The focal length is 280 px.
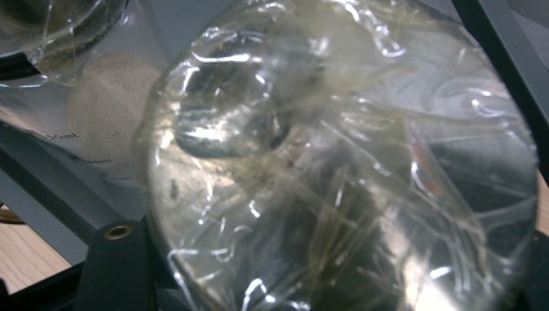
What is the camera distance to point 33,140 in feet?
0.542

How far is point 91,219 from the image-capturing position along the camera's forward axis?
0.486ft

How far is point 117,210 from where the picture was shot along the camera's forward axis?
5.79 inches

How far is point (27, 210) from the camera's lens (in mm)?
133

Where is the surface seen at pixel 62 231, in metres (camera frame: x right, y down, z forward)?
(-0.099, 0.036, 0.131)

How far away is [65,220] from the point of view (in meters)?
0.136

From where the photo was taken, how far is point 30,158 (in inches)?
6.26

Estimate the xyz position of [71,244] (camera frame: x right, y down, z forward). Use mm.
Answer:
(-93, 41, 129)

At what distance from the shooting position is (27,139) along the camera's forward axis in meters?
0.165

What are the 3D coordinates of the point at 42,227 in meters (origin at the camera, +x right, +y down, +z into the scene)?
(-0.108, 0.034, 0.130)

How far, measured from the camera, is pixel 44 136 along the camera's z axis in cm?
16.2

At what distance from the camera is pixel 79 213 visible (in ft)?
0.486
